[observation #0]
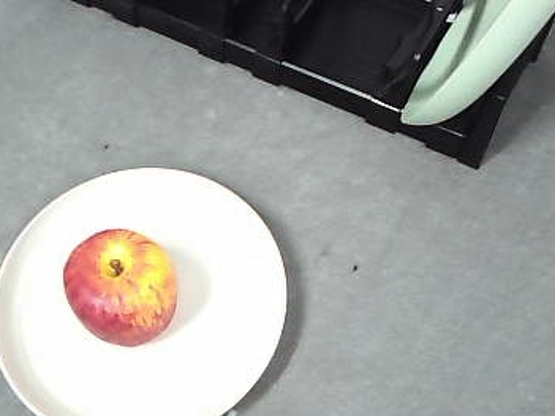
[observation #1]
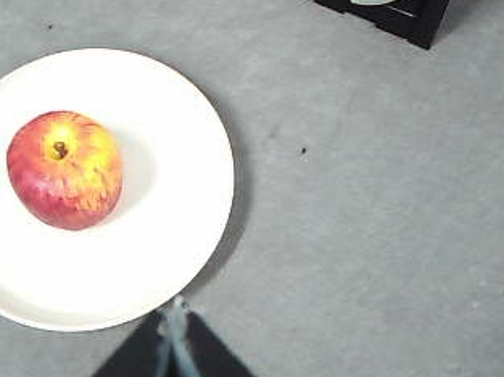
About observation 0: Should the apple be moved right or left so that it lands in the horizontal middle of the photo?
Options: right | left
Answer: right
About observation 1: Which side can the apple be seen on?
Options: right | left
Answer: left
